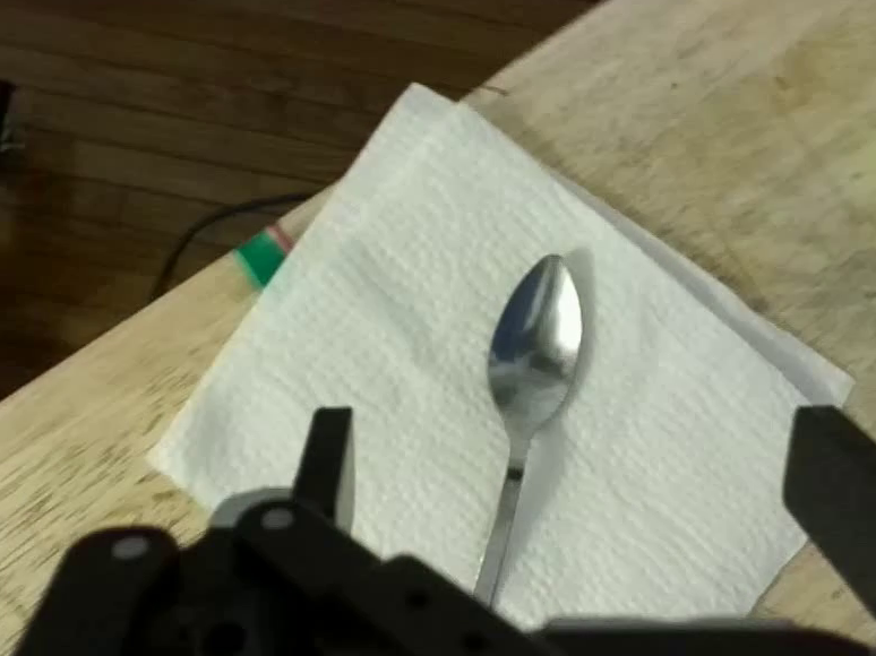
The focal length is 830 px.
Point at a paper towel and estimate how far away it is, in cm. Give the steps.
Position in the image: (658, 535)
Edges: (281, 268), (755, 598)
Size in the image = sqrt((755 - 281)^2 + (598 - 268)^2) = 578 px
Real size ≈ 17.6 cm
Depth = focal length * real size / size in the image = 830 * 17.6 / 578 = 25.3 cm
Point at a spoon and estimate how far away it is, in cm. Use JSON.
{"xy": [537, 329], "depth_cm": 25.4}
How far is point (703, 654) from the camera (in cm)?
9.2
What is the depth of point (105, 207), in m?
1.10
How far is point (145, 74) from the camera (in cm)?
111.9
